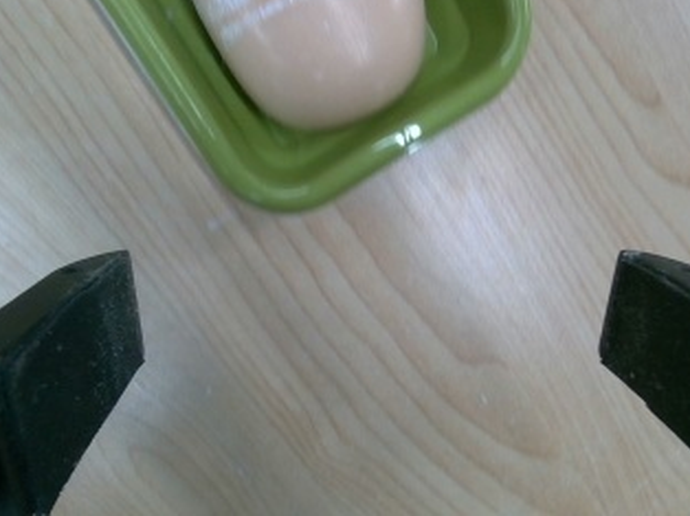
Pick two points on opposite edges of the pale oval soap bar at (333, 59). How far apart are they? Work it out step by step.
True size ≈ 5.1 cm
Edge pixels: (225, 59), (420, 59)
Size in pixels = 420 - 225 = 195 px
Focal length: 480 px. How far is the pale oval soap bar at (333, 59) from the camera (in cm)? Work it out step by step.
Depth = focal length * true size / size in pixels = 480 * 5.1 / 195 = 12.6 cm
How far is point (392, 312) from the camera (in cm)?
17.0
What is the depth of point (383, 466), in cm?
18.1
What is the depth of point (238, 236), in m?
0.16
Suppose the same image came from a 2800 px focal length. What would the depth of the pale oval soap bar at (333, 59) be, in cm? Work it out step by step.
Depth = focal length * true size / size in pixels = 2800 * 5.1 / 195 = 73.2 cm
